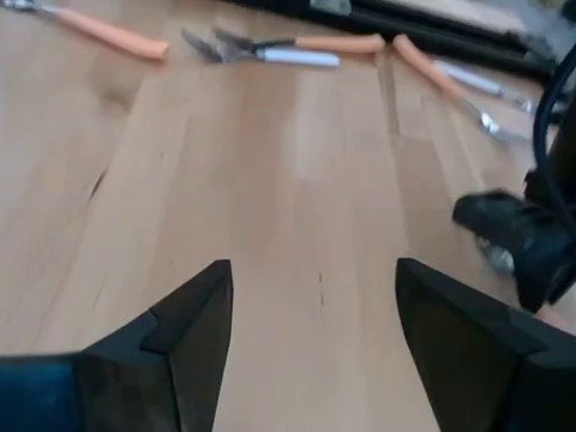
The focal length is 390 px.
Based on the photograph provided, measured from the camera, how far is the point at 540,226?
0.237m

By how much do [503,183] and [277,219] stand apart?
0.236m

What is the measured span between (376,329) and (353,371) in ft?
0.110

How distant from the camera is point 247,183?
300mm

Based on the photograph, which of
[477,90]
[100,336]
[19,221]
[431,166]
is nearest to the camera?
[100,336]

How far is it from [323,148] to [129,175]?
0.163 m

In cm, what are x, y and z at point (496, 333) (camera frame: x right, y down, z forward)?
(3.5, 2.0, 6.7)

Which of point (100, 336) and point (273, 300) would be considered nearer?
point (100, 336)

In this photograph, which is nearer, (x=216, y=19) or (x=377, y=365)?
(x=377, y=365)

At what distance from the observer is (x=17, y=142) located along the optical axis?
10.52 inches

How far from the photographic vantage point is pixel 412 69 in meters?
0.455

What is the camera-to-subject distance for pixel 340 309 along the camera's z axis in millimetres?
260

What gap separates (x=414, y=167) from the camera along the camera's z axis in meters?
0.360

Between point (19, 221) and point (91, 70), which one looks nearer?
point (19, 221)

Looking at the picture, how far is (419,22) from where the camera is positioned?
500 mm

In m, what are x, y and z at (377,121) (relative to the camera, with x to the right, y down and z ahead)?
(0.087, -0.092, 0.383)

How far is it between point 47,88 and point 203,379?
316 mm

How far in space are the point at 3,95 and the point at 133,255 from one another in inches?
6.84

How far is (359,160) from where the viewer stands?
347 mm

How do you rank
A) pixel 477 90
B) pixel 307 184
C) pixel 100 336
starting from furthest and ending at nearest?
pixel 477 90 > pixel 307 184 > pixel 100 336

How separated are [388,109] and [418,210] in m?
0.124

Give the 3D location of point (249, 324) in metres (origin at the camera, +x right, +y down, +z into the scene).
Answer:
(-0.024, 0.067, 0.238)

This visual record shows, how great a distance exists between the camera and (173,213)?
0.878 feet
